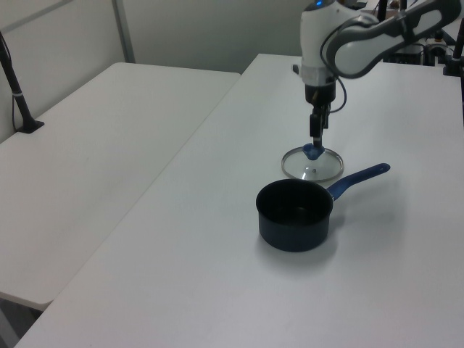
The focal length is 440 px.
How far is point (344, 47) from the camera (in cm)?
88.8
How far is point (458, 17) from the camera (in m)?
0.829
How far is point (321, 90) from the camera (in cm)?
105.7
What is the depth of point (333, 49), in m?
0.907
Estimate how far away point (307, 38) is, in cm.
99.0
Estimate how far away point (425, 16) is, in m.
0.827
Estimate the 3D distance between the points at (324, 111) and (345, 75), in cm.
18.6
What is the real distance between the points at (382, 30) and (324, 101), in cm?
24.9
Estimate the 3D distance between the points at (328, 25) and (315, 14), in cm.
3.5
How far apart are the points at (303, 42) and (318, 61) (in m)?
0.056
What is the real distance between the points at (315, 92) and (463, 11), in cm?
35.1
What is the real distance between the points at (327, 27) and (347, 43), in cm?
10.2
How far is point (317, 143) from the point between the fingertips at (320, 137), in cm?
5.6
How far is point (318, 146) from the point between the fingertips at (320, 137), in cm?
5.7
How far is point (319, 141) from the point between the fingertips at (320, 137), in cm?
6.1
